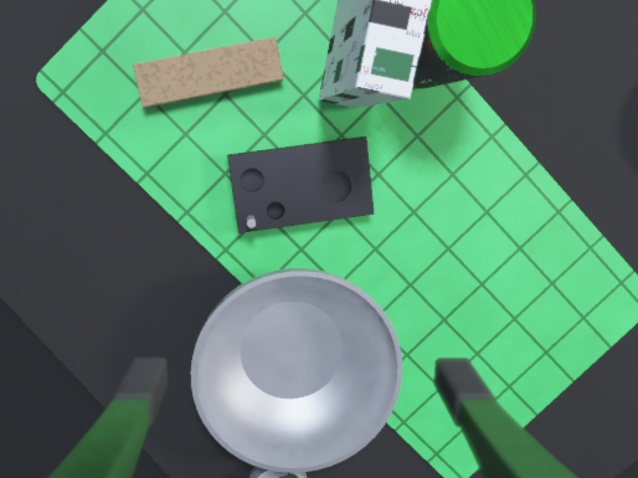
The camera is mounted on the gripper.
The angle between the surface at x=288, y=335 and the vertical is 90 deg.
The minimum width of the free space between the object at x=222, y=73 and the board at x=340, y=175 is 2 in.
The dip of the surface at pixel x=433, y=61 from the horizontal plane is 90 deg.
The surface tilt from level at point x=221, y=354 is 37 deg.
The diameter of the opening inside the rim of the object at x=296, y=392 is 6 in.
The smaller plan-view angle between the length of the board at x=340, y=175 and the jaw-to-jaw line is 7 deg.
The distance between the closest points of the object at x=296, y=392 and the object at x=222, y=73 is 6 in.
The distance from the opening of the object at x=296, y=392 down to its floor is 2 in.
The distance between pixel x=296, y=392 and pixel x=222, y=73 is 11 in.
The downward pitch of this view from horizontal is 76 deg.
